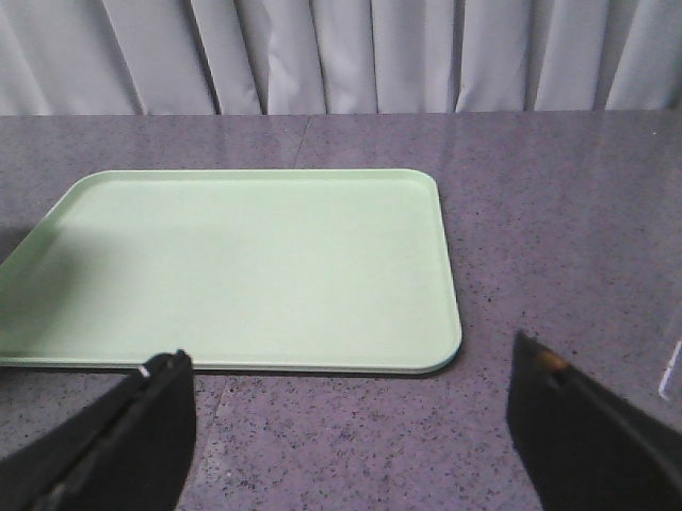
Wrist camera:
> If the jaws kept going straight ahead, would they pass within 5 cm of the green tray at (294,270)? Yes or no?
No.
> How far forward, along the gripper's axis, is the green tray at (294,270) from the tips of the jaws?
30.5 cm.
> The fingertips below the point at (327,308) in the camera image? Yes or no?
Yes.
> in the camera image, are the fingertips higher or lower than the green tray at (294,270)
Lower.
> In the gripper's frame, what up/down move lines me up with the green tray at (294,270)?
10.5 cm down.
